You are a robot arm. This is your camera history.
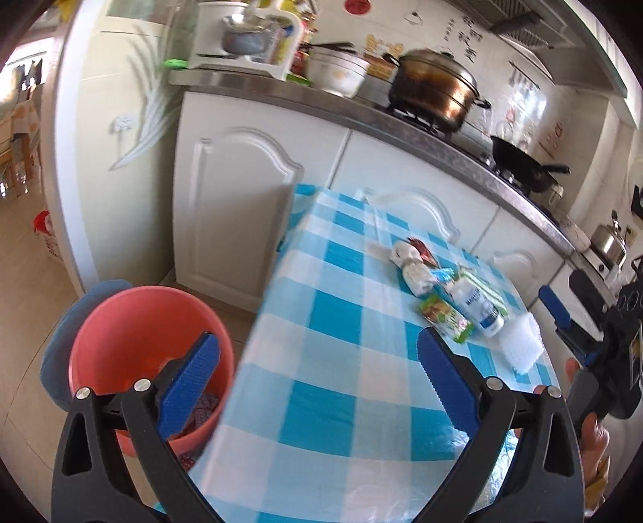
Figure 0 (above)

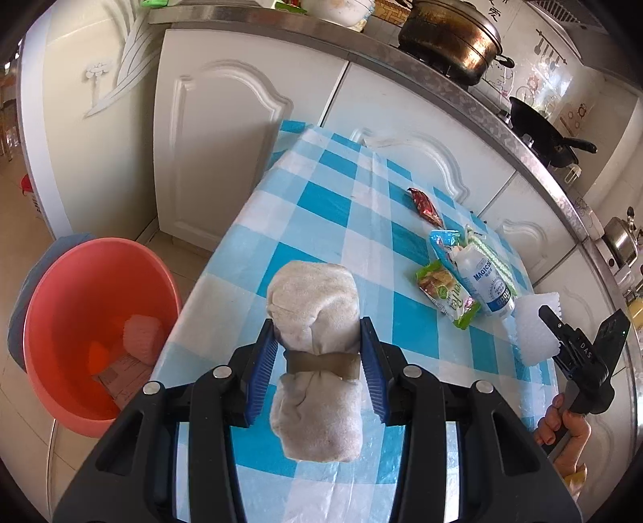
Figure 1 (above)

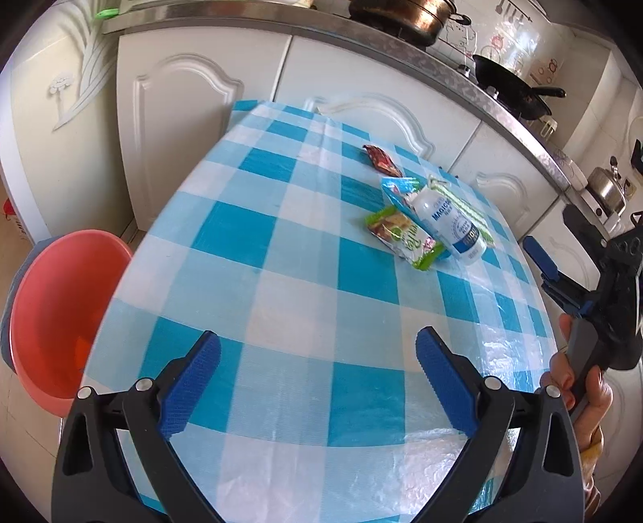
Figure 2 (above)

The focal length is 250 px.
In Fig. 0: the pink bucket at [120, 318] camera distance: 25.7 centimeters
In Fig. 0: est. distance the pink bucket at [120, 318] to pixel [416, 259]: 43.8 centimeters
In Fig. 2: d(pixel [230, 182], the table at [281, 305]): 13.4 centimeters
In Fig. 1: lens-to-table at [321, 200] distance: 26.6 centimeters
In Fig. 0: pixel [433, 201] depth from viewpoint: 51.5 centimeters
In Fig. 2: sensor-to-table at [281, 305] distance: 16.2 centimeters
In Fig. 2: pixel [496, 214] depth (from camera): 47.2 centimeters
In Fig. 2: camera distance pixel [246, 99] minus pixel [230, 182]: 17.3 centimeters
